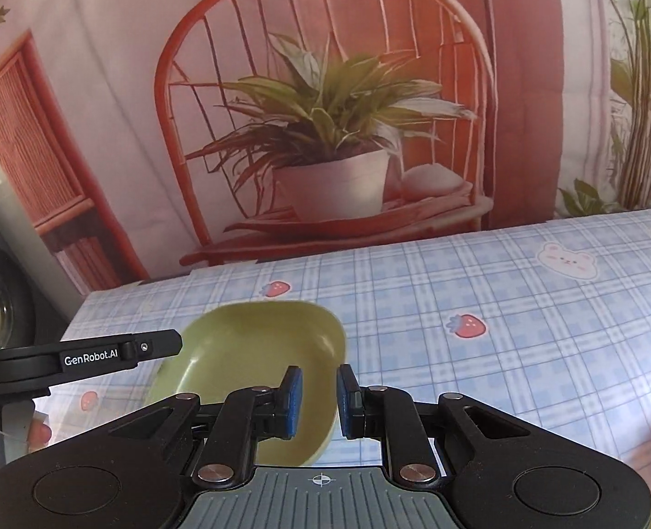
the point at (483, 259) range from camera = 304 mm
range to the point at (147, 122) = 360 mm
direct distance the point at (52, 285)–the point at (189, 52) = 1161 mm
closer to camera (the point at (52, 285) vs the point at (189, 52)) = The point at (189, 52)
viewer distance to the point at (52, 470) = 41 mm
